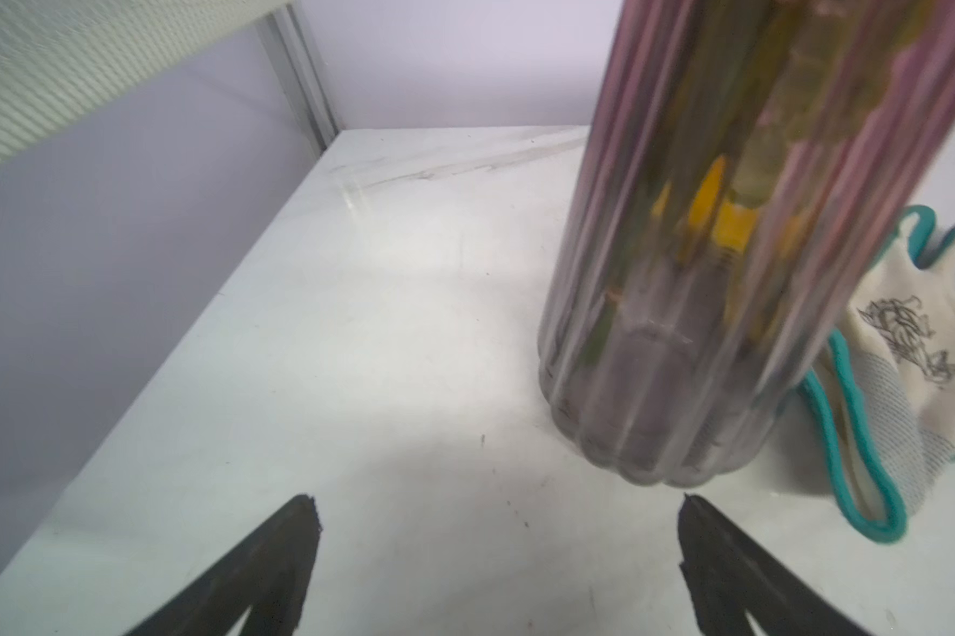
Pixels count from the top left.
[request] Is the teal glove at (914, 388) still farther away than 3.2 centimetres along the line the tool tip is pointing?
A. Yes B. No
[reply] A. Yes
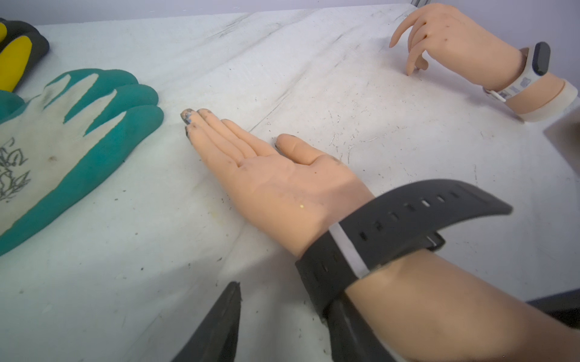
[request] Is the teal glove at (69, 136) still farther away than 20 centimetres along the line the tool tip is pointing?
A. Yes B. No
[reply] B. No
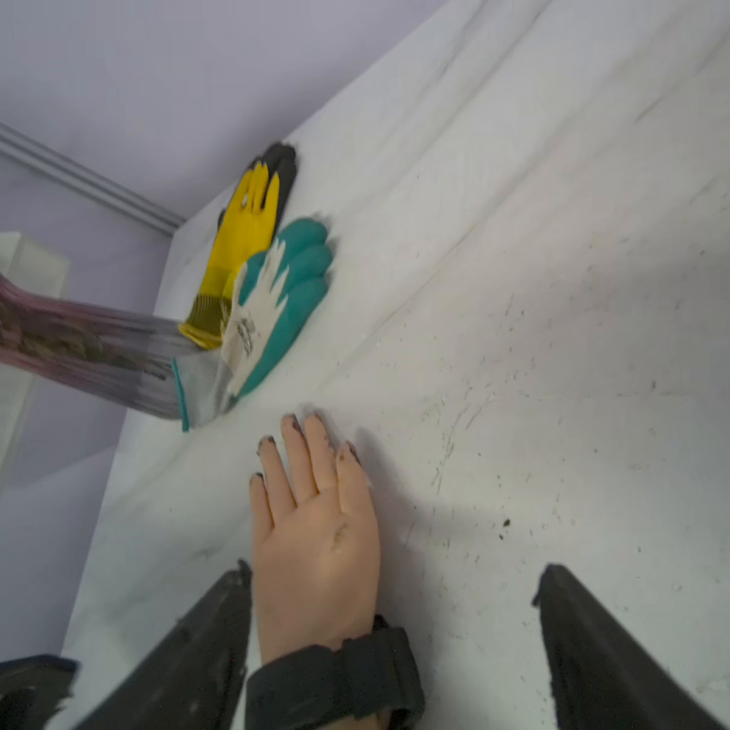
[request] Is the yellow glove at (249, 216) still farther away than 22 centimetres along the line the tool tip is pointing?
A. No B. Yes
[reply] B. Yes
